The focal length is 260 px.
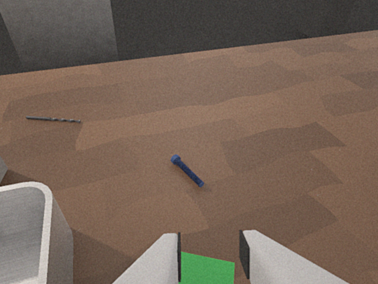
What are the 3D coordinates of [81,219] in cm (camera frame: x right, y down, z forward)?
(-8.4, 6.0, 20.2)

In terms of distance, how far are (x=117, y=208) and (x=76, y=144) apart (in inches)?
3.59

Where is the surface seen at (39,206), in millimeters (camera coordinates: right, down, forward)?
(-102, 44, 178)

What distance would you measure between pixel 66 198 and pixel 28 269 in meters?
0.057

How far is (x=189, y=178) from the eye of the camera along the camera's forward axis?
23.7cm

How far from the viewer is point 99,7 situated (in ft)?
4.685

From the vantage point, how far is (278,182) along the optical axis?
0.238 m

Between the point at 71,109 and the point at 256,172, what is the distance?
22.3cm

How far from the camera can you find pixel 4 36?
2014 mm

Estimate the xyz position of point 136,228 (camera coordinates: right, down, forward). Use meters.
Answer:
(-0.040, 0.066, 0.198)

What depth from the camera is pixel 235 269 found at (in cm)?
17.9

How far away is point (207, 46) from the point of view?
2.049 metres

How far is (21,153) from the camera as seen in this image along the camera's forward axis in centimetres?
25.0

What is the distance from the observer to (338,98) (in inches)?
13.89

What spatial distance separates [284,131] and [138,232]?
7.63 inches

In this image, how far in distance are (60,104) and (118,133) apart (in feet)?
0.308

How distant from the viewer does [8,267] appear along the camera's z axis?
0.171 m
